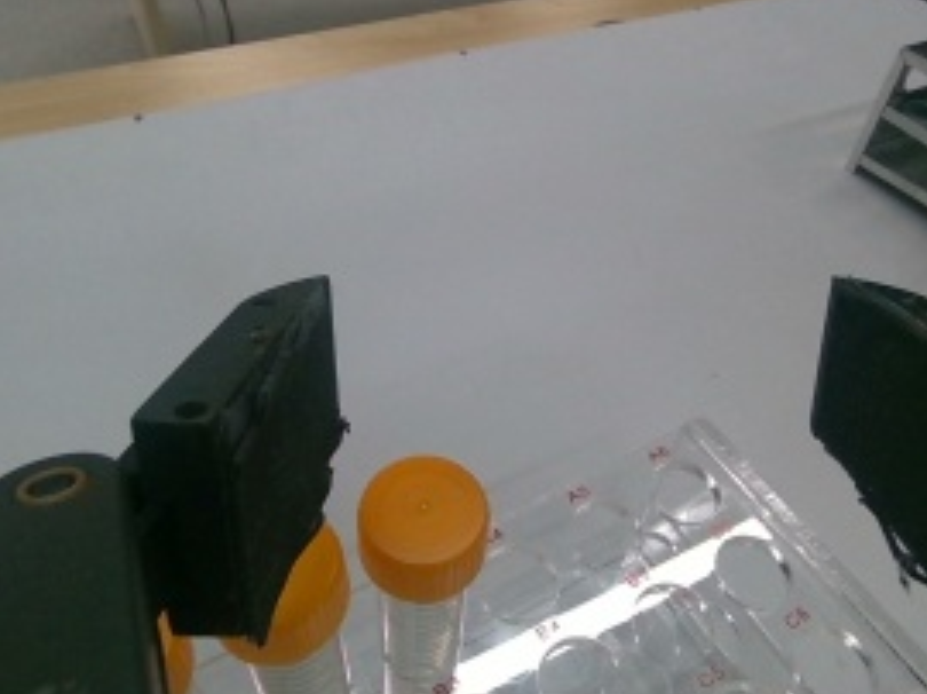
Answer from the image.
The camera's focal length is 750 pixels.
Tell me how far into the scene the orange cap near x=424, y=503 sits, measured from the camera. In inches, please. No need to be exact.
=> About 5 inches.
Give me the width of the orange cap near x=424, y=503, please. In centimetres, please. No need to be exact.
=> About 2 centimetres.
